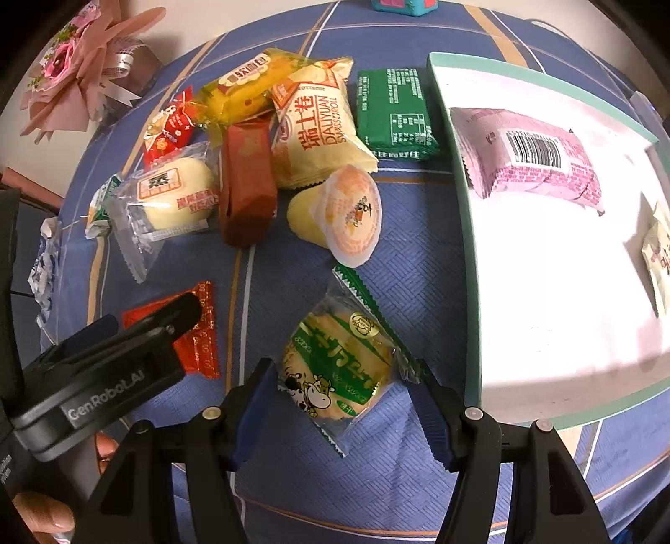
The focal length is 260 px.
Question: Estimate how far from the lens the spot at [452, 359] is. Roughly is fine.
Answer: Around 5 in.

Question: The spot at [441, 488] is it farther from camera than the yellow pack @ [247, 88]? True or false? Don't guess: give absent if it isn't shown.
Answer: False.

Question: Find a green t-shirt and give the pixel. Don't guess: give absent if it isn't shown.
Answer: absent

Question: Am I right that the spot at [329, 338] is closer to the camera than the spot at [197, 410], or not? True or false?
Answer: True.

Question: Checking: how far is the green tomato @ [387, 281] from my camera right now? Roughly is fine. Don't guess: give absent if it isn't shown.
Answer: absent

